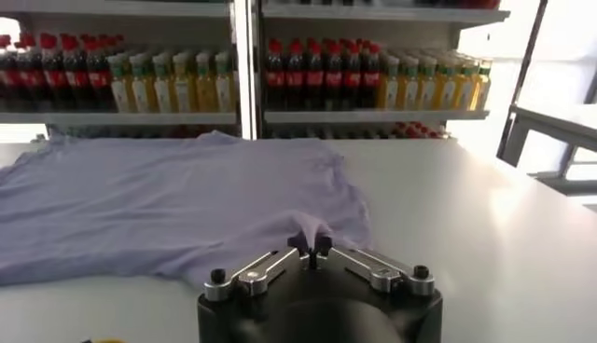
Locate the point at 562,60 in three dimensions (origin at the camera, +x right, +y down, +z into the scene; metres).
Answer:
(1.594, -0.690, 1.855)

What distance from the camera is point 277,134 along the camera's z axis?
1395mm

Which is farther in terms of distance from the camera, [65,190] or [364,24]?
[364,24]

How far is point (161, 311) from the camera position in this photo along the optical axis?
25.0 centimetres

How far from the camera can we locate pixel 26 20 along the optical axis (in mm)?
1284

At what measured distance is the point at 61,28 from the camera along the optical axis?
1302 millimetres

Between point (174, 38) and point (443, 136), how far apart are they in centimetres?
127.2

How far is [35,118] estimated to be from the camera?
1.069m

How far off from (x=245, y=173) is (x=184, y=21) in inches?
44.74

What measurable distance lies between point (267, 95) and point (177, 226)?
86.0 cm

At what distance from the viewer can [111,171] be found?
0.480 m

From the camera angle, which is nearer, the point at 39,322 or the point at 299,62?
the point at 39,322

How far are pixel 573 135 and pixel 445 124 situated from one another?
28.71 inches

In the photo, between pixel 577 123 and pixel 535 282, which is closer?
pixel 535 282

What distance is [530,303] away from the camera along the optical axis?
0.874 feet

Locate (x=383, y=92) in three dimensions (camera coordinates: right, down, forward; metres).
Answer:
(0.315, -0.307, 1.170)

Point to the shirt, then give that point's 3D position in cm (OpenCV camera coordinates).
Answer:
[177,201], at (-16.5, 3.9, 40.6)

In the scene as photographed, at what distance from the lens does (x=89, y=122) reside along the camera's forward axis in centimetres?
109.3
